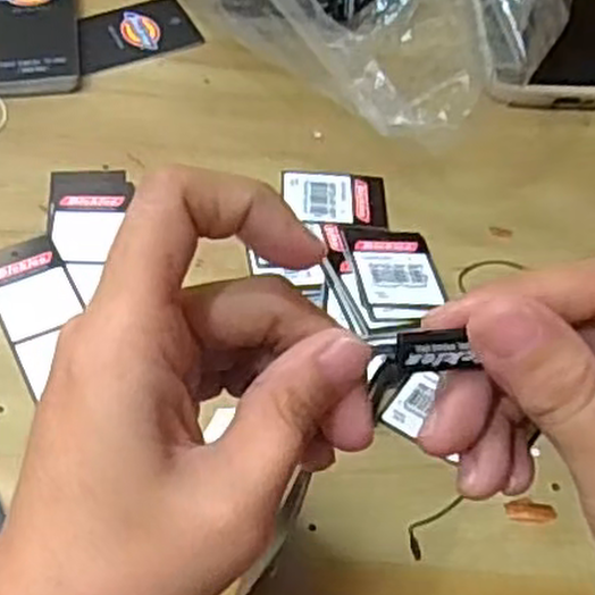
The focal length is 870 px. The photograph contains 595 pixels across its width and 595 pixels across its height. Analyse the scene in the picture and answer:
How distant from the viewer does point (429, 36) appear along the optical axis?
1.460 feet

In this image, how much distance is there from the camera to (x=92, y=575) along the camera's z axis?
164mm

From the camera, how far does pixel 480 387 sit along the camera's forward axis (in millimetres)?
209

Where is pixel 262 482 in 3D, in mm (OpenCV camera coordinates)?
(-7, 38, 177)

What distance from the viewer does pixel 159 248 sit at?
174 mm

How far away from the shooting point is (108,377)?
6.61 inches

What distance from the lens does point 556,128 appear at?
484mm

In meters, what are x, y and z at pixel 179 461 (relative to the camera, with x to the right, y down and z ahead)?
(-0.024, 0.033, 0.173)

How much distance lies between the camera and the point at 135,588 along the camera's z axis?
0.545 ft

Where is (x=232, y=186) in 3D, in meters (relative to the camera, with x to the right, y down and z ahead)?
(-0.014, -0.022, 0.180)

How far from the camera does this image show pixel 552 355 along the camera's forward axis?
192 millimetres

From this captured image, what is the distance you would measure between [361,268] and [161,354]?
0.23m

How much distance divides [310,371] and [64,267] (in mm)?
231

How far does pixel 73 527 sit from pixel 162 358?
0.126ft

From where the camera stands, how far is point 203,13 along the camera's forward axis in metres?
0.52

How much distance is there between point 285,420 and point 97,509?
4.4 cm
